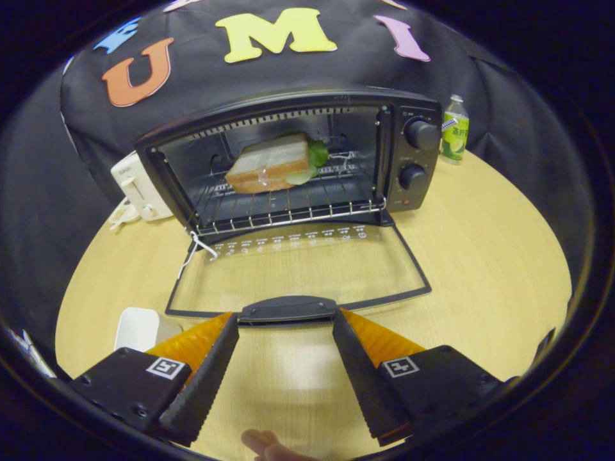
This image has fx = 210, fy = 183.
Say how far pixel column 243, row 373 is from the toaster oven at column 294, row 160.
around 26.0 cm
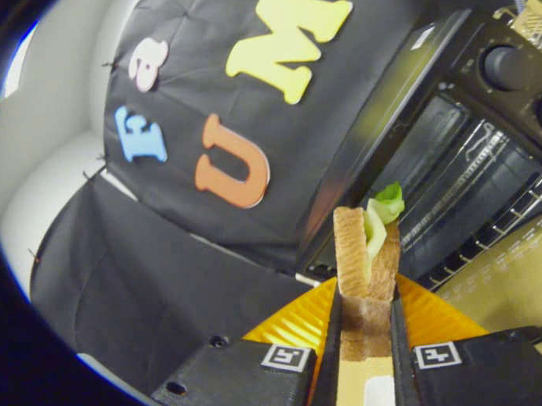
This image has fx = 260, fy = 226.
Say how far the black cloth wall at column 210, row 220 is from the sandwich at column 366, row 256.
around 104.2 cm
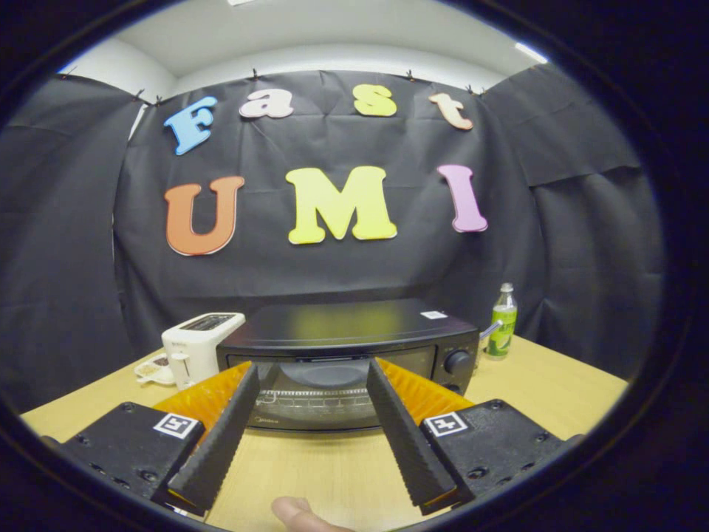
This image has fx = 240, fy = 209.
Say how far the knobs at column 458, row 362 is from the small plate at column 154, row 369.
around 62.3 cm
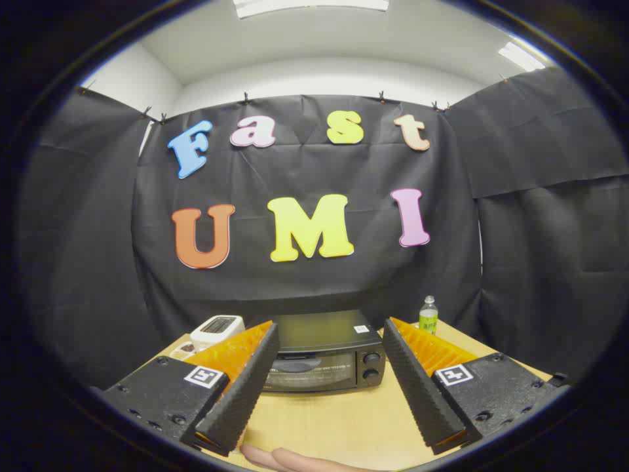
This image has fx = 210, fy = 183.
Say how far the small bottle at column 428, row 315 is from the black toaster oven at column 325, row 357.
around 37.0 cm
